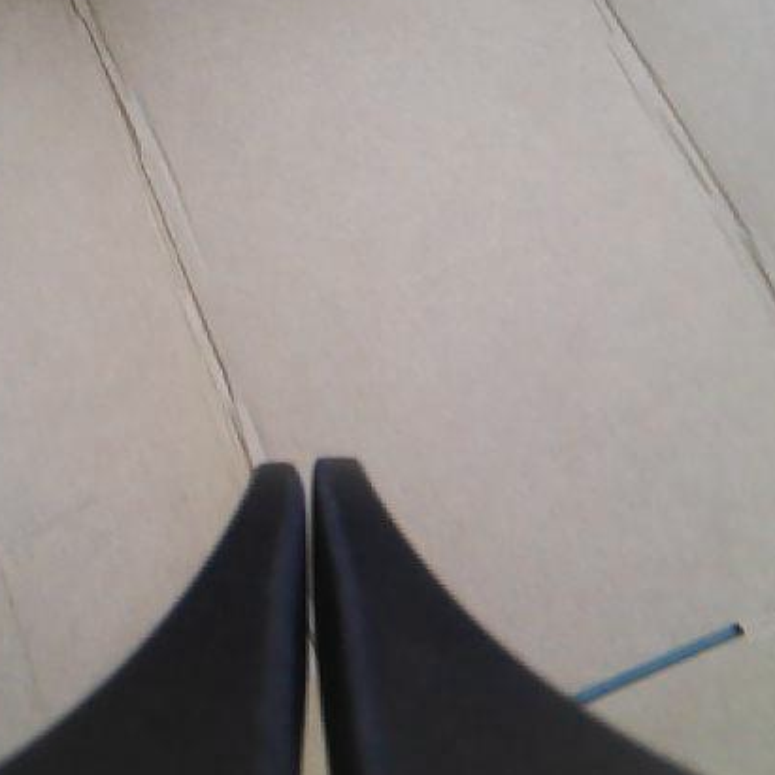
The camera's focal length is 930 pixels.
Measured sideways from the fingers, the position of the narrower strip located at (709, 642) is 0.12 m to the right.
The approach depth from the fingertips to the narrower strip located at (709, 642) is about 0.11 m.
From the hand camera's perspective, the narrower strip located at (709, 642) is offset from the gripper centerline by 0.12 m down.
